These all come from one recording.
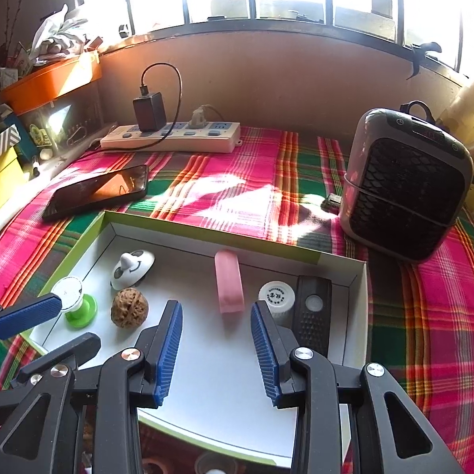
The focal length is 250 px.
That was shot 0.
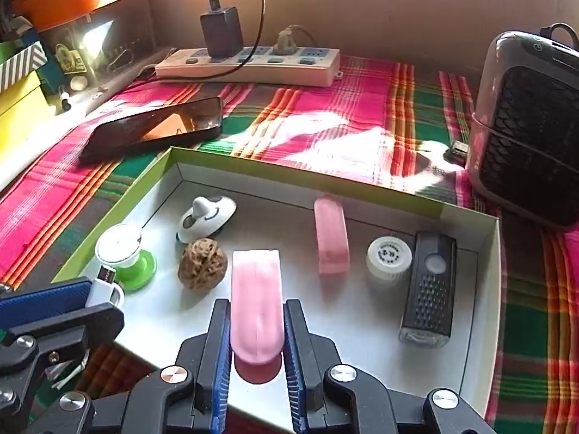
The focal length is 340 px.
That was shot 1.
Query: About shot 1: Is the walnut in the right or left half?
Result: left
